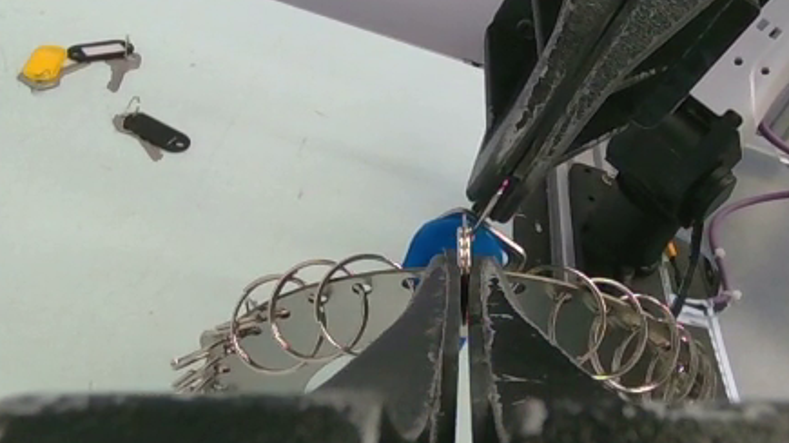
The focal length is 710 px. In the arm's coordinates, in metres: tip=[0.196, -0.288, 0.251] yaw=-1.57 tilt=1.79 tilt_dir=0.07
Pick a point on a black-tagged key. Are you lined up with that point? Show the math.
Black-tagged key: at (158, 129)
Going straight down, the gripper lands: below the picture
Offset right in the picture ≈ -0.157 m
Offset up in the picture ≈ 0.316 m
Picture right, in the arm's axes = (cos(yaw), sin(yaw)) = (cos(-1.57), sin(-1.57)) = (0.001, -1.000)
Picture up, in the arm's axes = (-sin(yaw), cos(yaw)) = (1.000, 0.001)
Move = offset right · picture right + offset up · picture up = -0.157 · (0.001, -1.000) + 0.316 · (1.000, 0.001) = (0.316, 0.157) m
Target = tip + move = (0.196, -0.288) + (0.316, 0.157) = (0.512, -0.131) m
Length of the move = √(0.316² + 0.157²) = 0.353 m
Lined up (within 0.02 m)? 0.353 ≥ 0.02, so no
